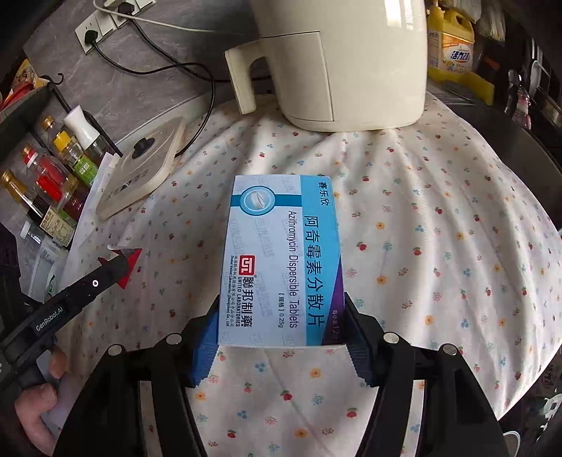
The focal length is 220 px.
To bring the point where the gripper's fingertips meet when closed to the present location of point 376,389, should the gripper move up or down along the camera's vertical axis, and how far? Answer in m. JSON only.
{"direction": "down", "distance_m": 0.061}

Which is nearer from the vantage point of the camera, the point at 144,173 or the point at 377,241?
the point at 377,241

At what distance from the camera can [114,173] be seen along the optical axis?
0.319 metres

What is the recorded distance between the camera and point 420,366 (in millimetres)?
61

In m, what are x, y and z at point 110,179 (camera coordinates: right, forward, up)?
(-0.332, 0.311, 0.119)

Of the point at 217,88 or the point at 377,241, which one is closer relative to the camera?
the point at 377,241

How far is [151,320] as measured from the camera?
17.4 cm

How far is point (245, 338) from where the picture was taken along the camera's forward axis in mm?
94

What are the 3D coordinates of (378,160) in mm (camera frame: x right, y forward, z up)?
(103, 199, 85)

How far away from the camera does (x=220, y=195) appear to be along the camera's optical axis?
0.748 ft

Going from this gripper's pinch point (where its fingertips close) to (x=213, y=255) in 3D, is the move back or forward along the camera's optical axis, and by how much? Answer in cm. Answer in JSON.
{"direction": "forward", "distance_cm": 6.0}

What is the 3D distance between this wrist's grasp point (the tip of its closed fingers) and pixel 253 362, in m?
0.057

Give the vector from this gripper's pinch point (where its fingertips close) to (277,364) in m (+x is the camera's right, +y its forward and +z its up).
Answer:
(-0.003, 0.005, -0.050)

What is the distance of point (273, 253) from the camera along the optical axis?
0.113 metres

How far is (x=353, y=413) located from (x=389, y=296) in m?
0.086

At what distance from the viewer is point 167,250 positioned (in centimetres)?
21.2

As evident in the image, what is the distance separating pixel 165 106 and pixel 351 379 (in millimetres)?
529

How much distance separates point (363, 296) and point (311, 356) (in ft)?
0.185

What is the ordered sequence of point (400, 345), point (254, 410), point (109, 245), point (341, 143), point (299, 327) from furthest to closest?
point (109, 245)
point (341, 143)
point (254, 410)
point (299, 327)
point (400, 345)

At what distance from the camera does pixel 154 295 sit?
187mm

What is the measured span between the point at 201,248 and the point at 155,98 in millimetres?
379

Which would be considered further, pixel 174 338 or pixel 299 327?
pixel 299 327

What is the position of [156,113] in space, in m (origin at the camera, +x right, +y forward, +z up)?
(-0.271, 0.351, 0.277)

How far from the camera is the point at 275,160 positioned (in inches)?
9.29

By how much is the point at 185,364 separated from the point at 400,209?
190 mm

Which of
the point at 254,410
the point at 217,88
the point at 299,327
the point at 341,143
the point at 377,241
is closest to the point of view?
the point at 299,327

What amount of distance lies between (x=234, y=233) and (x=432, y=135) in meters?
0.268
